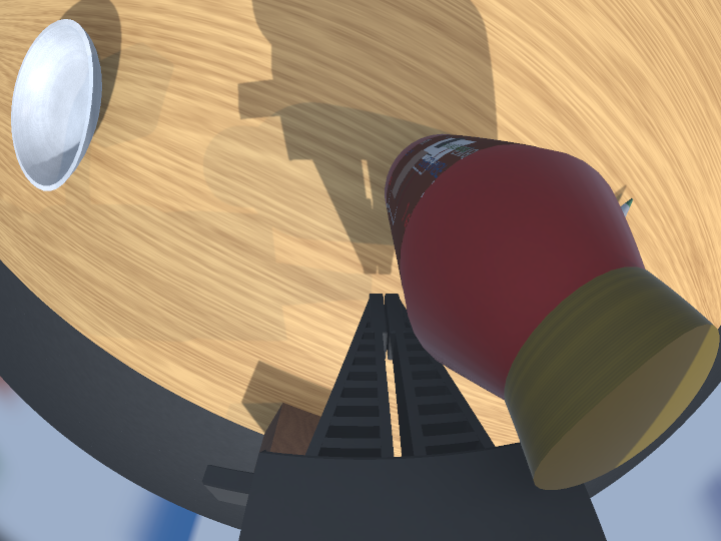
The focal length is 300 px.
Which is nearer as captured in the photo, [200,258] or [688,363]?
[688,363]

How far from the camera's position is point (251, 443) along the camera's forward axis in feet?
4.994

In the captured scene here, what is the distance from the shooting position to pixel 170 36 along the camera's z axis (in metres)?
0.093

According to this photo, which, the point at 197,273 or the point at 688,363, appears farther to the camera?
the point at 197,273

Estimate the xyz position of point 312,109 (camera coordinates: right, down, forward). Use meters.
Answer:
(-0.020, -0.066, 0.112)

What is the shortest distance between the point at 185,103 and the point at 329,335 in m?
0.140

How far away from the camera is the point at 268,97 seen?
11.0 cm

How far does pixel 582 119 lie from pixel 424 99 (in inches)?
3.17

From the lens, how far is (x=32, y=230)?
137 millimetres

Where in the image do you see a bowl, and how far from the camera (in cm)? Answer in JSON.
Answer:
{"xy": [67, 110], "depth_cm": 9.9}

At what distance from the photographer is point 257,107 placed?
112 millimetres

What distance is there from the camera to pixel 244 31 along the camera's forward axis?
95 mm

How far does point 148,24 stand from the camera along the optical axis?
0.288ft

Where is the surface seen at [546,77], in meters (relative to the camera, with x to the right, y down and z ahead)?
(0.084, -0.087, 0.099)

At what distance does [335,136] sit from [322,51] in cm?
3.8

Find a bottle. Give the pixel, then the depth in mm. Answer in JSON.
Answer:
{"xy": [518, 271], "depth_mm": 36}

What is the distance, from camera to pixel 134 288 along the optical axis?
15.5 cm

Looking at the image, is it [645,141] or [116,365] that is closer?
[645,141]

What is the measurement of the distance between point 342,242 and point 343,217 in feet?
0.039
